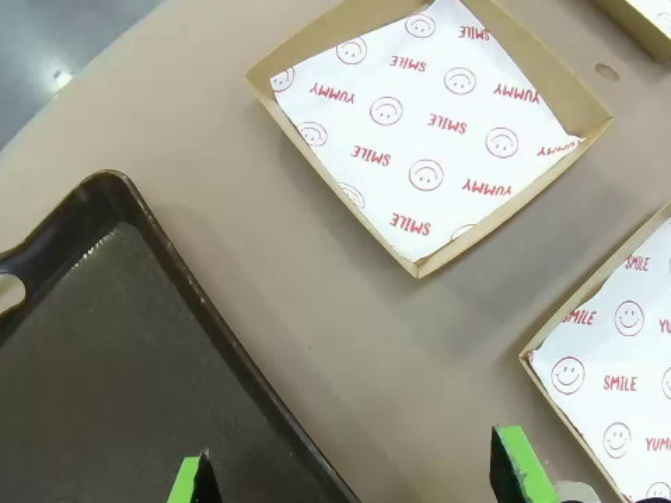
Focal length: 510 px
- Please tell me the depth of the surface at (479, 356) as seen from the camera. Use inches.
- ~9.2in.
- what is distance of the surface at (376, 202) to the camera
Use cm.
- ~25.7cm.
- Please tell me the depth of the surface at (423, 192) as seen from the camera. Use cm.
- ~25.5cm.
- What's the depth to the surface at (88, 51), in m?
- ~1.350m.
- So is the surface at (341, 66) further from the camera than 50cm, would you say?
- No.
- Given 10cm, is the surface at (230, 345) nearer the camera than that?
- No.
